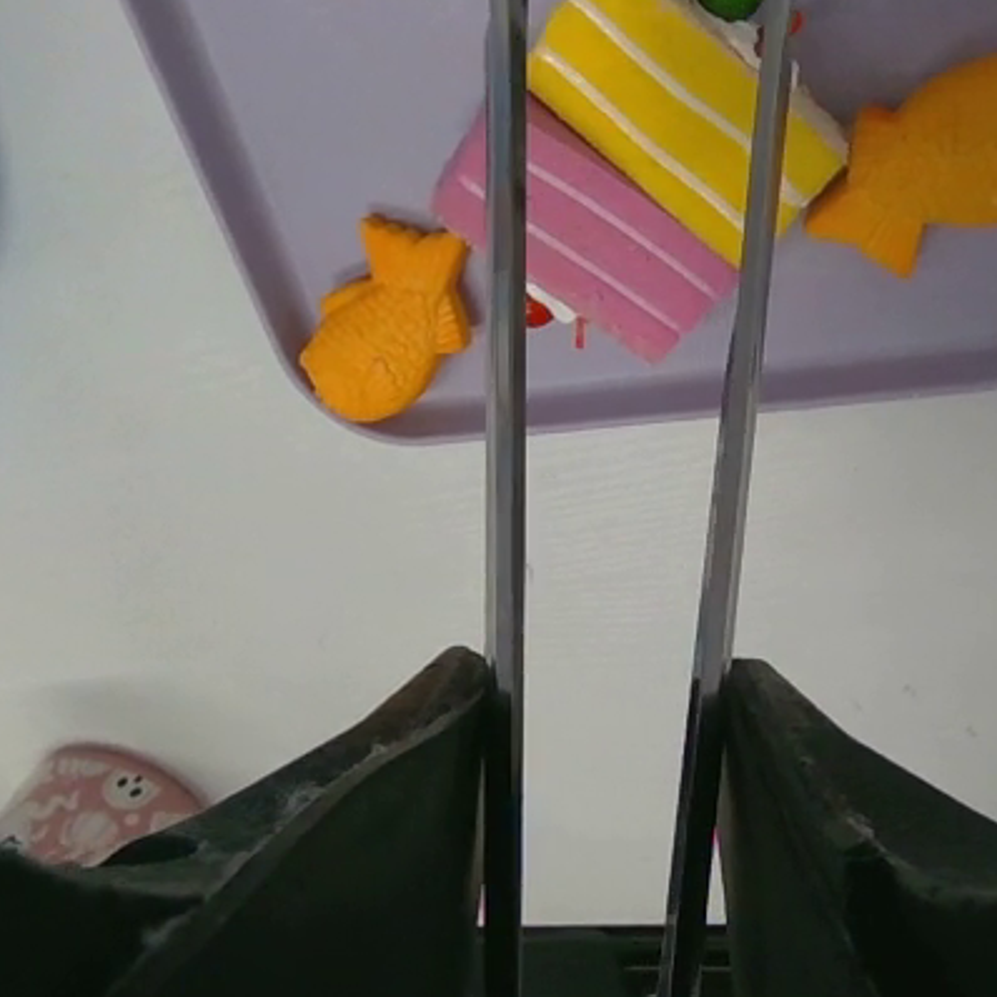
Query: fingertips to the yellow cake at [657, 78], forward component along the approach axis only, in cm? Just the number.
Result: 11.8
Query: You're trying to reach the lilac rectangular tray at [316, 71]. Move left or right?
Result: left
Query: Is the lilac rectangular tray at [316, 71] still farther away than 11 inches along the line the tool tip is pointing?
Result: no
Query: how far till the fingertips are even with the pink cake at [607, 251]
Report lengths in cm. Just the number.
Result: 11.1
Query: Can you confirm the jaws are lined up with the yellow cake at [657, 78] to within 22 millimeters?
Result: no
